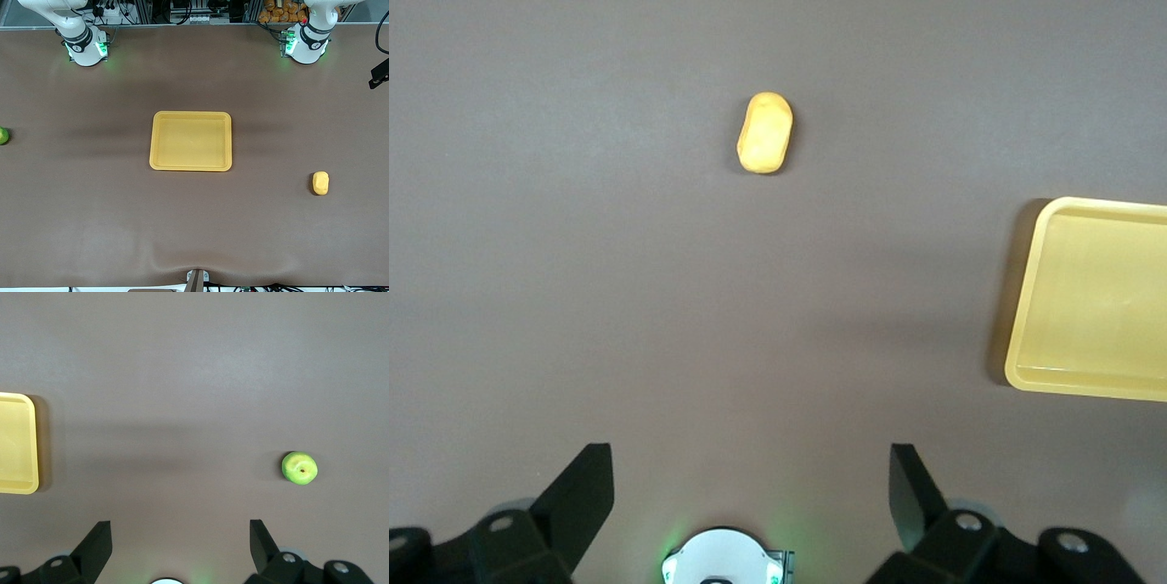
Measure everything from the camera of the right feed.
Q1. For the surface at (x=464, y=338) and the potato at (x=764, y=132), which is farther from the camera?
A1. The surface at (x=464, y=338) is the more distant one.

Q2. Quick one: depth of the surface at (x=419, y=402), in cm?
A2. I'd say 66.5 cm.

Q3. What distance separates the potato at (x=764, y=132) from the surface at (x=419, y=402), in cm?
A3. Estimated: 61.3 cm.

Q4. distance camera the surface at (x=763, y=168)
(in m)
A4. 0.561 m or so.

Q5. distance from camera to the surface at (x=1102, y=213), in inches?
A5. Around 23.6 in.

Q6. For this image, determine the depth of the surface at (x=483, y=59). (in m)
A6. 0.563 m or so.

